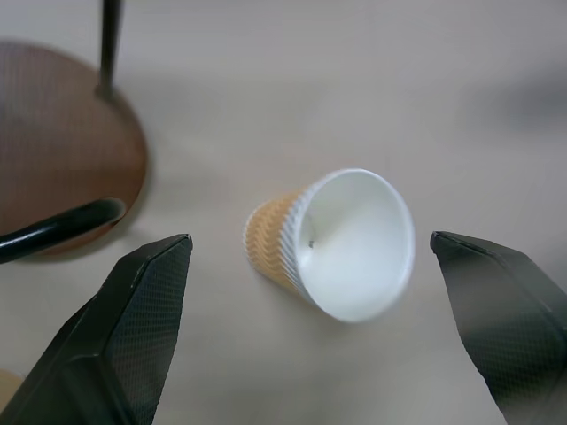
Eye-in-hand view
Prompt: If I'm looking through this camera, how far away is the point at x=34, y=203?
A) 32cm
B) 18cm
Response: B) 18cm

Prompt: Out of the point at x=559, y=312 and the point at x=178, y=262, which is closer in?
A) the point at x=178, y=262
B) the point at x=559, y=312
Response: B) the point at x=559, y=312

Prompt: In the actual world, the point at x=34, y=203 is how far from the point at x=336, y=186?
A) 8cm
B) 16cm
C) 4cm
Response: B) 16cm

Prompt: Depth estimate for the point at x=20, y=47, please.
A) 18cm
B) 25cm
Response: A) 18cm

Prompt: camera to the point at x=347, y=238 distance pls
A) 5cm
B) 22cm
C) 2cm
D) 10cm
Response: B) 22cm

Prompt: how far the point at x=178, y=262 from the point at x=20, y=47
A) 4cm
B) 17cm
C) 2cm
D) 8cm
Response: B) 17cm

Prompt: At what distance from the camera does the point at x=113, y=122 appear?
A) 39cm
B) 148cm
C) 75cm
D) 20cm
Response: D) 20cm

